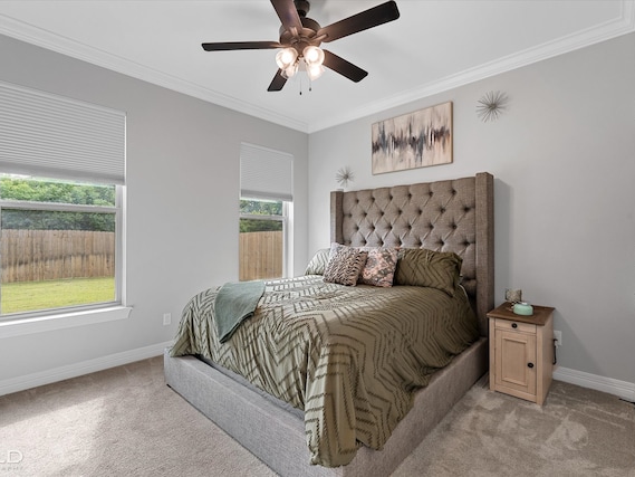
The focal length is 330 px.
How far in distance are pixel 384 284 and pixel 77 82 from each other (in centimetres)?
296

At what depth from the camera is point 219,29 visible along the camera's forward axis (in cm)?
236

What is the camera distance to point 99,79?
2.66 metres

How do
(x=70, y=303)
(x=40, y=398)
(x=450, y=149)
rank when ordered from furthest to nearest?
(x=450, y=149), (x=70, y=303), (x=40, y=398)

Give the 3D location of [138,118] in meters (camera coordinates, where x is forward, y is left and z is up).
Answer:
(2.89, 1.62, 1.08)

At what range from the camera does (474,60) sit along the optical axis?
2852mm

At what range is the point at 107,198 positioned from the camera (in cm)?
281

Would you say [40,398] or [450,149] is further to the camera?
[450,149]

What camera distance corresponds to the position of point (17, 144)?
2292 mm

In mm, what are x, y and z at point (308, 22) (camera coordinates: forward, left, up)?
(1963, 57, 1295)

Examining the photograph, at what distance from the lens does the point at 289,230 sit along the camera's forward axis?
4.28 metres

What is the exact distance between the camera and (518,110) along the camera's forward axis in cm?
281

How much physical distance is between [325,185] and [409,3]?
231 centimetres

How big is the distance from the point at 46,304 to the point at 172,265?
100 cm

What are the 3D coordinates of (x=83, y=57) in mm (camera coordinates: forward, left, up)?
(2559, 1899, 1462)

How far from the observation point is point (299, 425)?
4.86ft

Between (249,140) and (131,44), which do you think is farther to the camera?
(249,140)

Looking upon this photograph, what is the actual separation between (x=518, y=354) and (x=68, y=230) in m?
3.57

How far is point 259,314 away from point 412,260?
148cm

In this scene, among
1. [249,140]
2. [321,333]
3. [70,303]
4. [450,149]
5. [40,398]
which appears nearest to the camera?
[321,333]

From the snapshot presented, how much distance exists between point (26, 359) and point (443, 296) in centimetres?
312

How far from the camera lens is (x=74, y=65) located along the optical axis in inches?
99.7
